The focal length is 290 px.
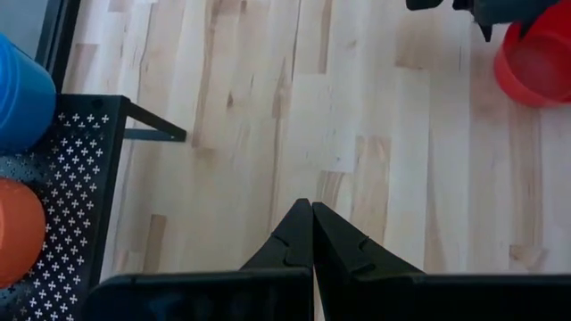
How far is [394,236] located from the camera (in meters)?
0.34

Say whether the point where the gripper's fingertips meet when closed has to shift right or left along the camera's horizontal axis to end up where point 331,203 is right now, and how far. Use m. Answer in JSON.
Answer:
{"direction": "right", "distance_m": 0.043}

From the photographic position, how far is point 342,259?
2.59 inches

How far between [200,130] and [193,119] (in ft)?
0.06

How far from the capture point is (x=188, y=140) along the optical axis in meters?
0.40

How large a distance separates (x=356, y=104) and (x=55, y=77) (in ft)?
1.48

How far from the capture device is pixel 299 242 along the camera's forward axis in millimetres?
72

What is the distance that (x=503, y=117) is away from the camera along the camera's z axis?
1.116ft

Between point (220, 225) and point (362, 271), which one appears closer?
point (362, 271)

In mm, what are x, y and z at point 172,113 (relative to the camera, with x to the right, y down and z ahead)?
(-164, -70, 408)

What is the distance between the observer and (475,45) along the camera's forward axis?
14.05 inches

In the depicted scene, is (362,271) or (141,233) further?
(141,233)

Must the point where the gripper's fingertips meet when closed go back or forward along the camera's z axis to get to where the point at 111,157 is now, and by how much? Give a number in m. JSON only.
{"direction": "forward", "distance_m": 0.153}

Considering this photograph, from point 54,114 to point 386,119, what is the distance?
0.36 metres

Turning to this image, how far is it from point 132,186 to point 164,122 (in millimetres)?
122

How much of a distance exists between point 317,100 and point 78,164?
272 millimetres

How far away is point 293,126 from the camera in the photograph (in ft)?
1.24

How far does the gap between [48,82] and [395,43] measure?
1.270ft

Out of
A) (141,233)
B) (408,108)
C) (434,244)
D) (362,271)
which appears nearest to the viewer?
(362,271)

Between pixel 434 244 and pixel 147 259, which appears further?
pixel 147 259

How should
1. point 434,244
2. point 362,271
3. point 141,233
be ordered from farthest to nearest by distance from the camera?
point 141,233
point 434,244
point 362,271

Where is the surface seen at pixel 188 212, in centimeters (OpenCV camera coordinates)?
(-13.2, 6.6, 38.4)

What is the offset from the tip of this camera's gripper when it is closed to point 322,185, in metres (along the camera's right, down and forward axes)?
(0.033, 0.008, 0.253)

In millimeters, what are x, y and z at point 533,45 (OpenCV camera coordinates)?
(295, -141, 343)

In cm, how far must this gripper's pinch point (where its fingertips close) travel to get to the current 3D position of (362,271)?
5.1

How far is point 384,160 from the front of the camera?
0.35m

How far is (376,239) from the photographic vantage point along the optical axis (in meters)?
0.34
